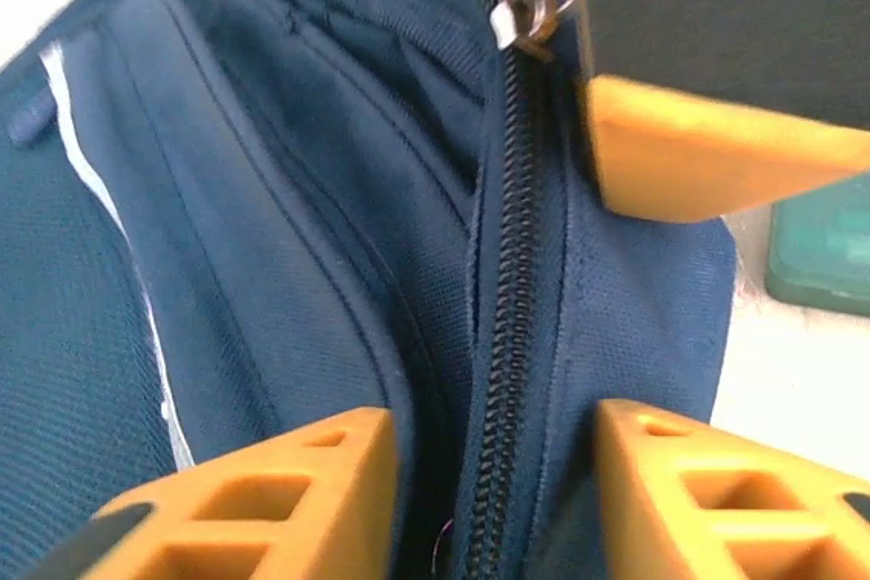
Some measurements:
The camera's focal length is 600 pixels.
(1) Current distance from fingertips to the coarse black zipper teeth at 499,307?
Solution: The coarse black zipper teeth at 499,307 is 24 mm away.
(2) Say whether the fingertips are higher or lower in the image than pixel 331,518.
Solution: The fingertips are higher in the image.
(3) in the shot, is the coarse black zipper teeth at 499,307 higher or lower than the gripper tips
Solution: In the shot, the coarse black zipper teeth at 499,307 appears higher than the gripper tips.
